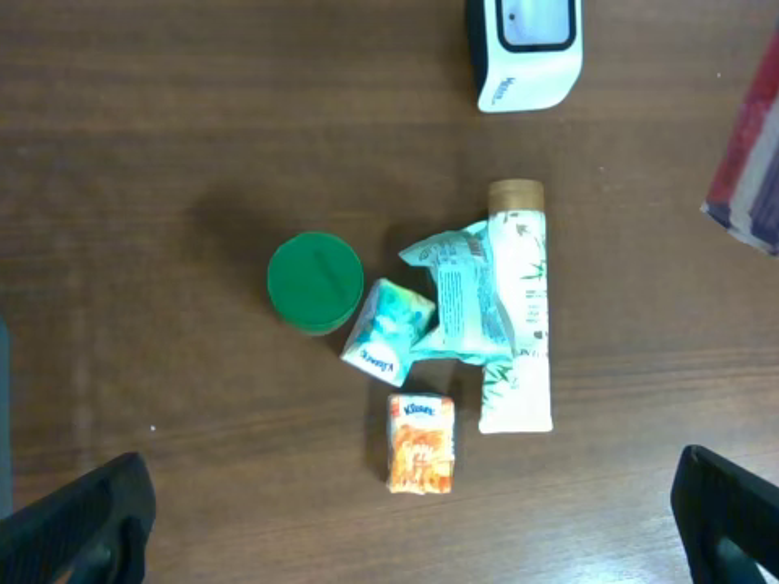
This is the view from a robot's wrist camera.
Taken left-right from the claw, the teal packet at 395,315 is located 0.018 m left.
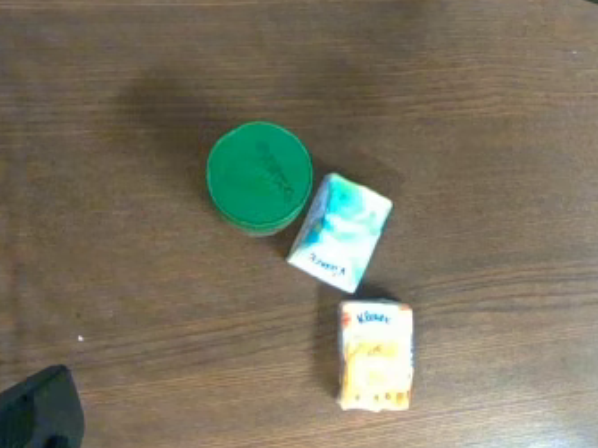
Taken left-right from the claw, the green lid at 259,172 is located 0.069 m left.
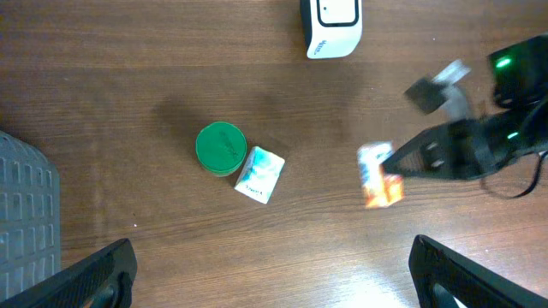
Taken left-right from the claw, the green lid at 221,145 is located 0.069 m left.
